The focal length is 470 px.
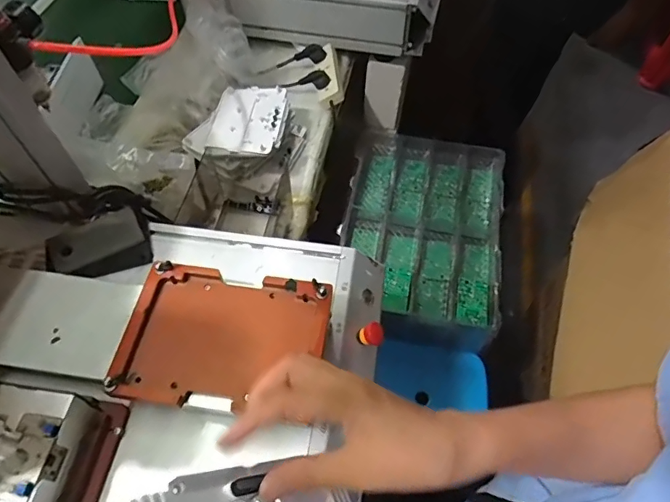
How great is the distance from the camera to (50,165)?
60.4 centimetres

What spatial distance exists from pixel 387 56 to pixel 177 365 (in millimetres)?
814

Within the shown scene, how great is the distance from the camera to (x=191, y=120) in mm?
942

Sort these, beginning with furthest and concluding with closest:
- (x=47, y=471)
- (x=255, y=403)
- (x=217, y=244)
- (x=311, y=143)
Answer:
(x=311, y=143) > (x=217, y=244) > (x=47, y=471) > (x=255, y=403)

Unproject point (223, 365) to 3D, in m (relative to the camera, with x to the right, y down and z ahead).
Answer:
(-0.123, 0.126, 0.519)

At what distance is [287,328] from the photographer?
540 mm

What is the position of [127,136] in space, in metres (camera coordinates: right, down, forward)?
(-0.405, -0.223, 0.920)

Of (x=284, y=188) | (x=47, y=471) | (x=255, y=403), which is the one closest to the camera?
(x=255, y=403)

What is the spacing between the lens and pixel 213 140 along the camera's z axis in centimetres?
84.7

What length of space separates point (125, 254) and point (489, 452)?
0.53 m

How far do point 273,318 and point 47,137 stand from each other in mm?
359

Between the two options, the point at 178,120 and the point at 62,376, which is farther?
the point at 178,120

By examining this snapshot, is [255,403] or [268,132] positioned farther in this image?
[268,132]

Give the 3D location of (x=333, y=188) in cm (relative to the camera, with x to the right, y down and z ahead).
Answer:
(-0.3, -14.2, 106.6)

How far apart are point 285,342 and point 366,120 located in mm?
812

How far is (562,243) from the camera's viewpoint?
1.77 meters

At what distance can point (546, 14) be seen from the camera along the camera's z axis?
107.6cm

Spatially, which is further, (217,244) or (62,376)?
(217,244)

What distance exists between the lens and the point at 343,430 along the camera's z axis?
0.29 meters

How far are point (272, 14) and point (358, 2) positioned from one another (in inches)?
7.56

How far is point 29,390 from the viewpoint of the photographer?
468 millimetres

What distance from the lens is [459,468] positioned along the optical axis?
30.0 cm

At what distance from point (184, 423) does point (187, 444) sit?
23 millimetres
